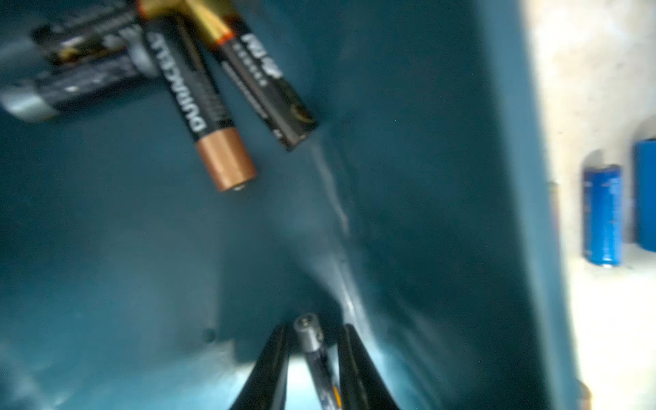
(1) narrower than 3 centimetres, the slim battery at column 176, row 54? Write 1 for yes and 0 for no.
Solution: 1
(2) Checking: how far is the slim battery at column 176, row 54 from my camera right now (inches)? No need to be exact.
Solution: approx. 3 inches
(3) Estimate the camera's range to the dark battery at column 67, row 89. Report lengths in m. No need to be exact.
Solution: approx. 0.07 metres
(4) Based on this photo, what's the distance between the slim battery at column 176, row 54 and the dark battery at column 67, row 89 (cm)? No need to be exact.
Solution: approx. 3 centimetres
